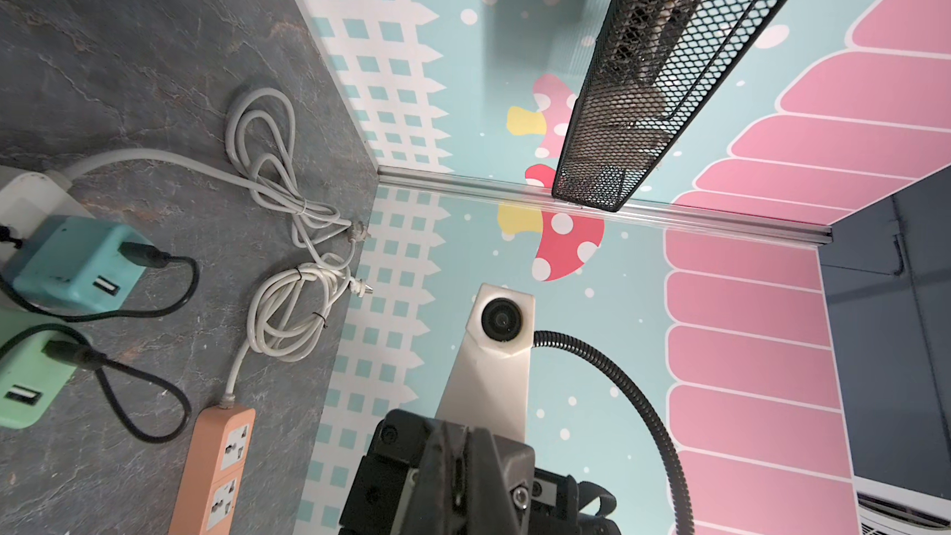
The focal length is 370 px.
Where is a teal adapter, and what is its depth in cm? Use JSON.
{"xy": [78, 261], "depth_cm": 17.3}
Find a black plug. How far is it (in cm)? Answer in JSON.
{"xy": [137, 253], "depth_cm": 18.7}
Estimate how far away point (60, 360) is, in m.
0.162
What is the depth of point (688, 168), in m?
0.672
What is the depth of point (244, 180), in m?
0.342
